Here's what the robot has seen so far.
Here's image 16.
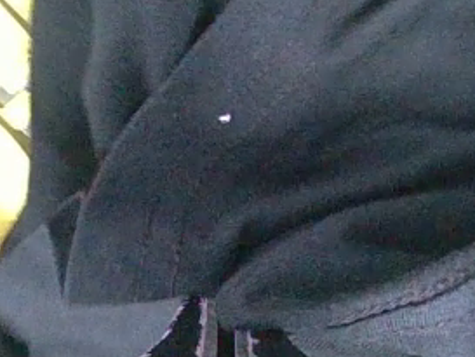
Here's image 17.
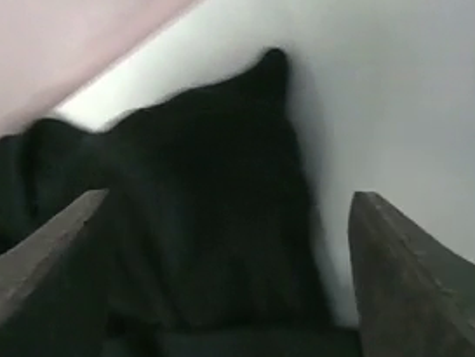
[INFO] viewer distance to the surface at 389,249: 0.114 meters
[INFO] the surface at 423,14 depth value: 0.181 meters
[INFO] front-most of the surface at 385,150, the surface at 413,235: The surface at 413,235
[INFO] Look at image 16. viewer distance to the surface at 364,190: 0.201 meters
